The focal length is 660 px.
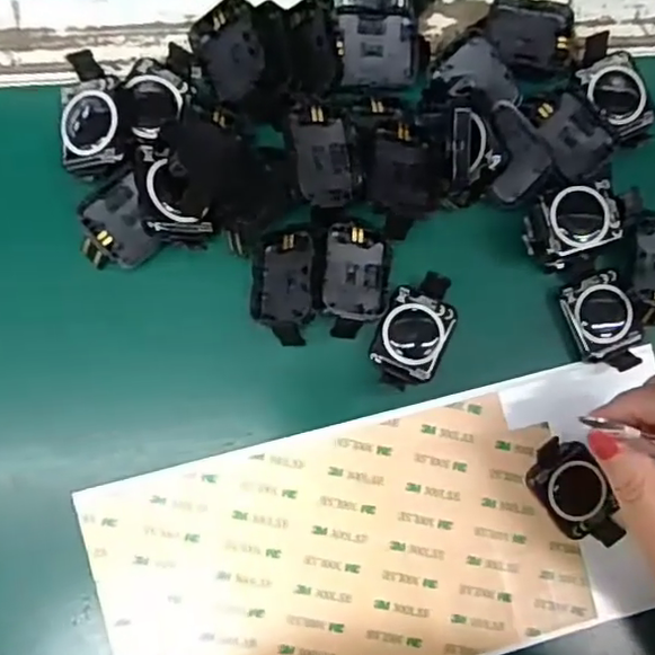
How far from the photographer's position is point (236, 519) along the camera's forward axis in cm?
29.7

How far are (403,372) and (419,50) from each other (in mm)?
149

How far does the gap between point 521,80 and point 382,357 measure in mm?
147

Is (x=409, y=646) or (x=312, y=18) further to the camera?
(x=312, y=18)

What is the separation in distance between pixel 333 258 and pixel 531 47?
0.14 metres

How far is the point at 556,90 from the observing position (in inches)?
12.84

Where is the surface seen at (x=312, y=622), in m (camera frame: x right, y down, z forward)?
(-0.007, 0.137, 0.290)

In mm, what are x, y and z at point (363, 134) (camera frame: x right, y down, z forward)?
(17, -81, 304)

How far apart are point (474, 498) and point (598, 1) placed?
0.25 m

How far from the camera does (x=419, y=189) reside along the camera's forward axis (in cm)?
31.1

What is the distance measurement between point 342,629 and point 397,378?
0.12m

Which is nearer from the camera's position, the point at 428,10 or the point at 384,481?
the point at 384,481

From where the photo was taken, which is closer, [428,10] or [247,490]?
[247,490]

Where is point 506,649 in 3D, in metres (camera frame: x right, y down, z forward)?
(0.085, 0.153, 0.292)

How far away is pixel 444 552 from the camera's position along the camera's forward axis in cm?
29.7

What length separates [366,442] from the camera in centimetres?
30.5

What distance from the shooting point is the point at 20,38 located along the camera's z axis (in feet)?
1.08

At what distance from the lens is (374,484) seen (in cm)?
30.1

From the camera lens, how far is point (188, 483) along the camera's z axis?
0.30 metres

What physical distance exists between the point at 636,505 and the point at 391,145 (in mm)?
186

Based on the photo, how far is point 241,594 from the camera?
0.955ft
